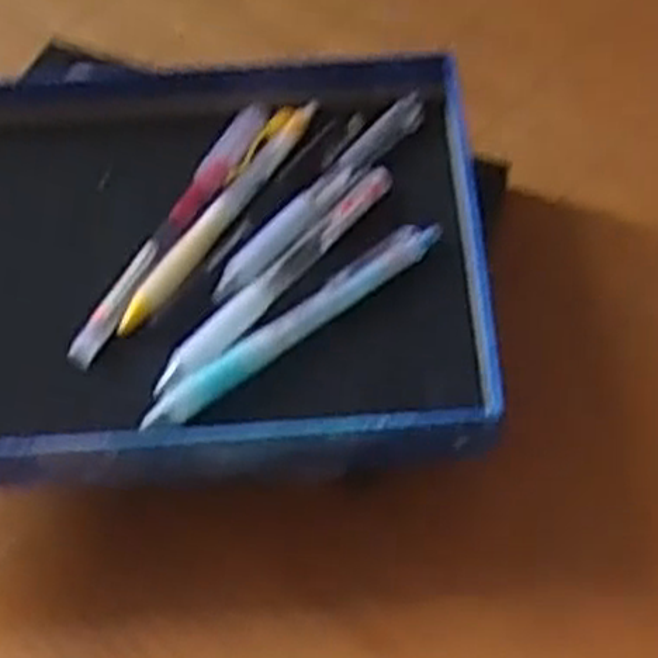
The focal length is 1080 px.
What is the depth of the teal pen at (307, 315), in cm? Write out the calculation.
Opposite edges: (140, 429), (437, 226)
Actual span across the view ≈ 14.0 cm
Span in pixels = √((437 − 140)² + (429 − 226)²) = 360 px
Distance = focal length × actual span ÷ span in pixels = 1080 × 14.0 ÷ 360 = 42.0 cm
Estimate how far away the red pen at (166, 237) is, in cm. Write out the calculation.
Opposite edges: (263, 106), (69, 363)
Actual span across the view ≈ 13.4 cm
Span in pixels = √((263 − 69)² + (363 − 106)²) = 322 px
Distance = focal length × actual span ÷ span in pixels = 1080 × 13.4 ÷ 322 = 44.9 cm
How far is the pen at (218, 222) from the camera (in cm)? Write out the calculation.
Opposite edges: (309, 102), (120, 335)
Actual span across the view ≈ 12.6 cm
Span in pixels = √((309 − 120)² + (335 − 102)²) = 300 px
Distance = focal length × actual span ÷ span in pixels = 1080 × 12.6 ÷ 300 = 45.4 cm
